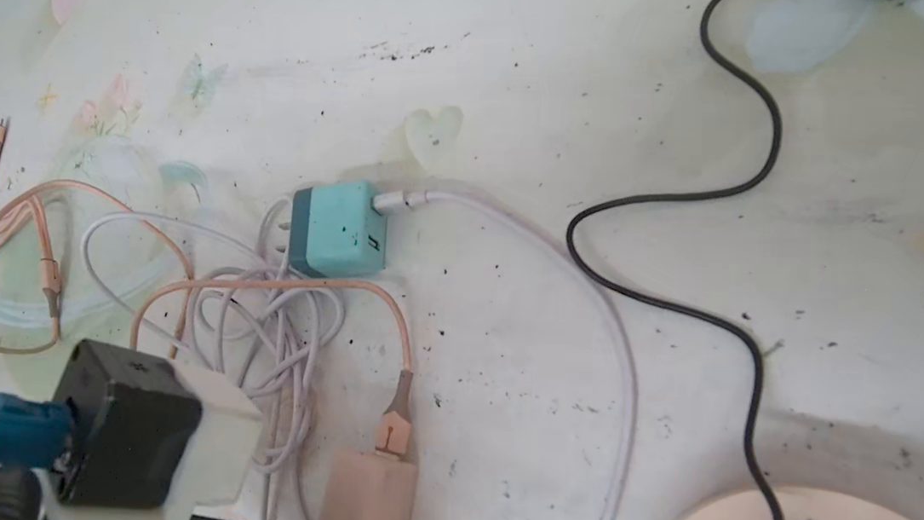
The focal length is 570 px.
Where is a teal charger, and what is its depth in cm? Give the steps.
Position in the image: (336, 228)
Opposite edges: (290, 229), (385, 229)
Size in the image = 385 − 290 = 95 px
Real size ≈ 5.0 cm
Distance from the camera = focal length × real size / size in the image = 570 × 5.0 / 95 = 30.0 cm
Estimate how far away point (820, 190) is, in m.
0.214
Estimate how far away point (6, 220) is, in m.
0.495
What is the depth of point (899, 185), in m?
0.203
